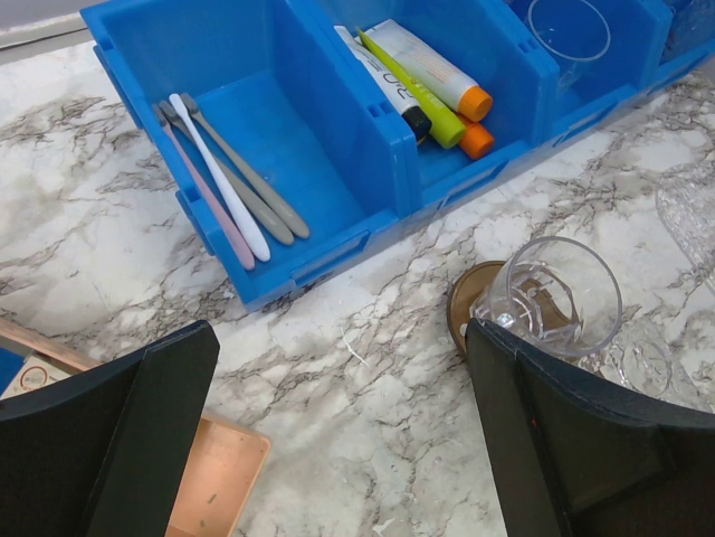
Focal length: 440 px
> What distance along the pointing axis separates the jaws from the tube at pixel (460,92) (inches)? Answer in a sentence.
It's 12 inches.
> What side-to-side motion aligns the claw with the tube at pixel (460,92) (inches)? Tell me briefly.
Roughly 4 inches right for the tube at pixel (460,92).
